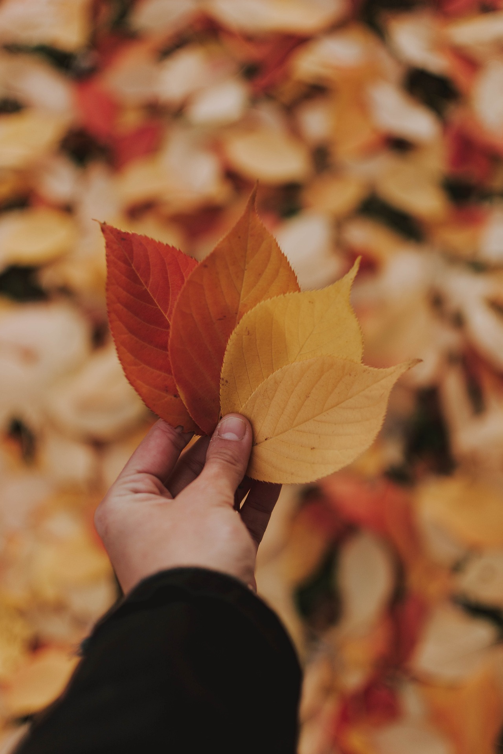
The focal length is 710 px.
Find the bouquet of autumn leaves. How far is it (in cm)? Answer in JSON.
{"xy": [246, 348], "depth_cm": 37.5}
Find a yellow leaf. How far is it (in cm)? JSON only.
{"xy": [316, 418], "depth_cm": 36.6}
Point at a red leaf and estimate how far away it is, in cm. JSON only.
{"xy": [222, 308], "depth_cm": 38.1}
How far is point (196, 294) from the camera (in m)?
0.37
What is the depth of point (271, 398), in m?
0.38
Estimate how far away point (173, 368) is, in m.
0.38
